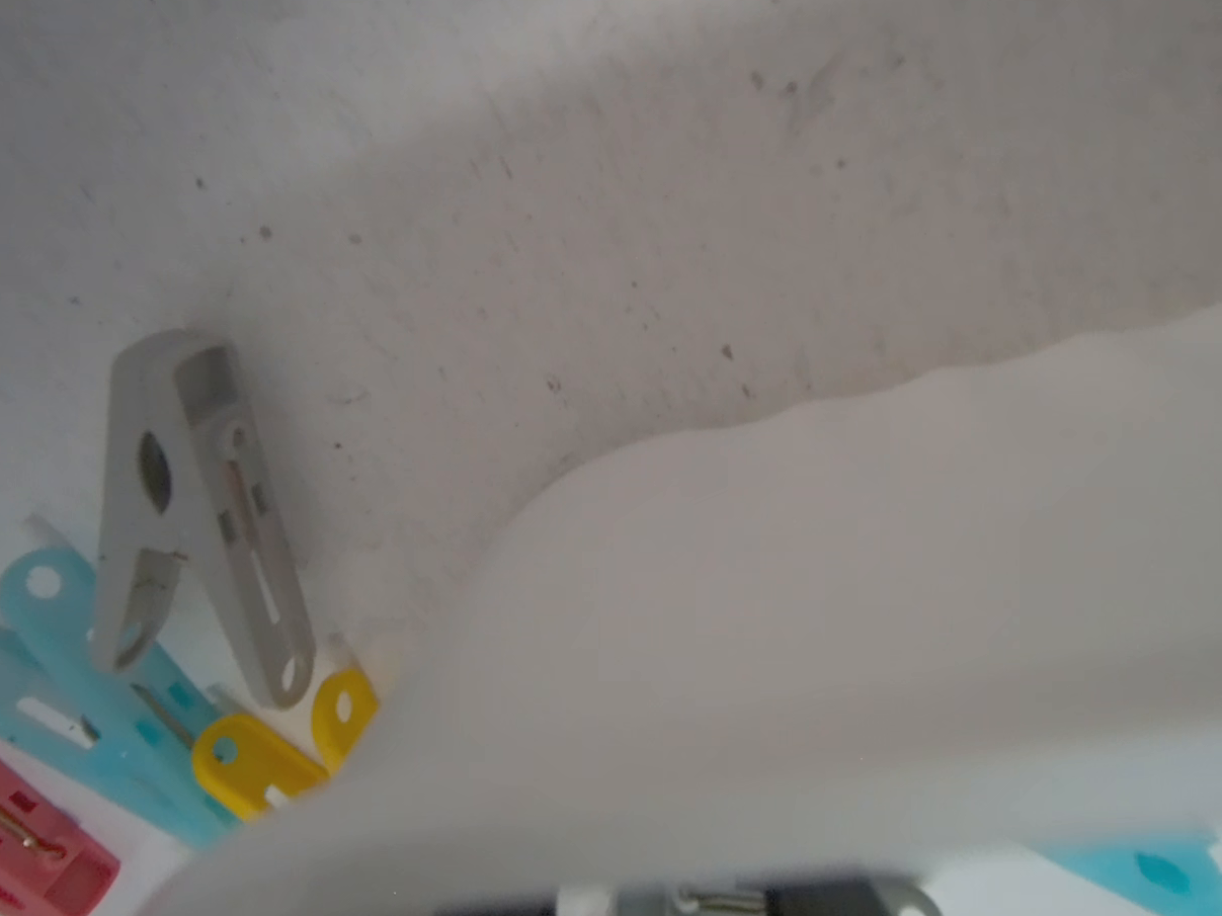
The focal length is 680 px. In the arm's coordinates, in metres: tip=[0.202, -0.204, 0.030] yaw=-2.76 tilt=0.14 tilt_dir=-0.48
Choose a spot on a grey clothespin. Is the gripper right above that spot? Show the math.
Grey clothespin: pixel (184, 494)
Where the gripper would land: (618, 662)
Offset right in the picture ≈ -0.061 m
Offset up in the picture ≈ 0.033 m
Picture right, in the arm's axes = (cos(yaw), sin(yaw)) = (cos(-2.76), sin(-2.76)) = (-0.928, -0.372)
Picture up, in the arm's axes = (-sin(yaw), cos(yaw)) = (0.372, -0.928)
Move = offset right · picture right + offset up · picture up = -0.061 · (-0.928, -0.372) + 0.033 · (0.372, -0.928) = (0.069, -0.008) m
Goal = tip + move = (0.202, -0.204) + (0.069, -0.008) = (0.271, -0.212) m
Length of the move = √(0.069² + (-0.008)²) = 0.069 m
Lined up (within 0.02 m)? 0.069 ≥ 0.02, so no
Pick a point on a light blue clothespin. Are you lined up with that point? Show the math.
Light blue clothespin: pixel (137, 718)
Where the gripper would land: (618, 662)
Offset right in the picture ≈ -0.081 m
Offset up in the picture ≈ -0.009 m
Picture right, in the arm's axes = (cos(yaw), sin(yaw)) = (cos(-2.76), sin(-2.76)) = (-0.928, -0.372)
Picture up, in the arm's axes = (-sin(yaw), cos(yaw)) = (0.372, -0.928)
Move = offset right · picture right + offset up · picture up = -0.081 · (-0.928, -0.372) + (-0.009) · (0.372, -0.928) = (0.072, 0.038) m
Goal = tip + move = (0.202, -0.204) + (0.072, 0.038) = (0.274, -0.166) m
Length of the move = √(0.072² + 0.038²) = 0.081 m
Lined up (within 0.02 m)? 0.081 ≥ 0.02, so no
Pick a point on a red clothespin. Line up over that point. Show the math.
Red clothespin: pixel (15, 857)
Where the gripper would land: (618, 662)
Offset right in the picture ≈ -0.117 m
Offset up in the picture ≈ -0.046 m
Picture right, in the arm's axes = (cos(yaw), sin(yaw)) = (cos(-2.76), sin(-2.76)) = (-0.928, -0.372)
Picture up, in the arm's axes = (-sin(yaw), cos(yaw)) = (0.372, -0.928)
Move = offset right · picture right + offset up · picture up = -0.117 · (-0.928, -0.372) + (-0.046) · (0.372, -0.928) = (0.091, 0.086) m
Goal = tip + move = (0.202, -0.204) + (0.091, 0.086) = (0.293, -0.118) m
Length of the move = √(0.091² + 0.086²) = 0.125 m
Lined up to begin with (within 0.02 m)? 0.125 ≥ 0.02, so no
